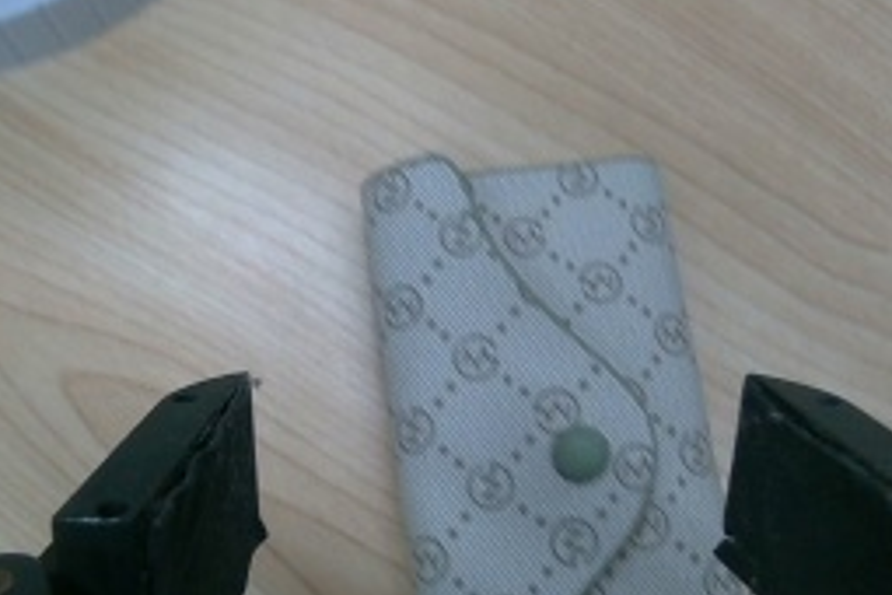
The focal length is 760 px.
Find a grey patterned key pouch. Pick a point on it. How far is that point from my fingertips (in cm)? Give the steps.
Where the fingertips would meet: at (489, 418), depth ≈ 11.2 cm
Grey patterned key pouch: at (561, 498), depth ≈ 13.9 cm
Ahead = object depth − fingertip depth = 13.9 − 11.2 = 2.7 cm
Right of the fingertips ≈ 1.5 cm
Down from the fingertips ≈ 1.6 cm
Straight-line distance = √(ahead² + right² + down²) = √(2.7² + 1.5² + 1.6²) = 3.5 cm
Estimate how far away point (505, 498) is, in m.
0.139
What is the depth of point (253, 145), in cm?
17.5
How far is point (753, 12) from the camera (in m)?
0.188
